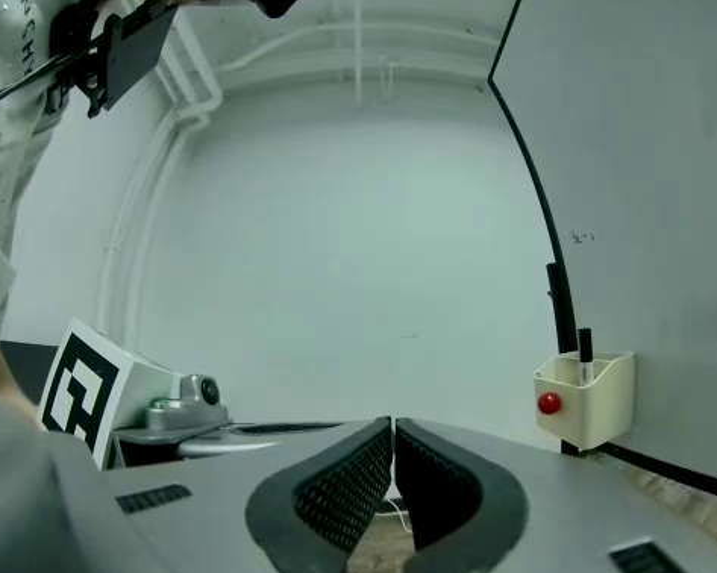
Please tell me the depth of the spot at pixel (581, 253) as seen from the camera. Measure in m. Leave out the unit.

0.28

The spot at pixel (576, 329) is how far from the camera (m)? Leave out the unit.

0.29

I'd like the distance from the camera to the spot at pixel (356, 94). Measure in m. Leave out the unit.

1.80

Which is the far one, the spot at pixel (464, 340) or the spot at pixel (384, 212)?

spot at pixel (384, 212)

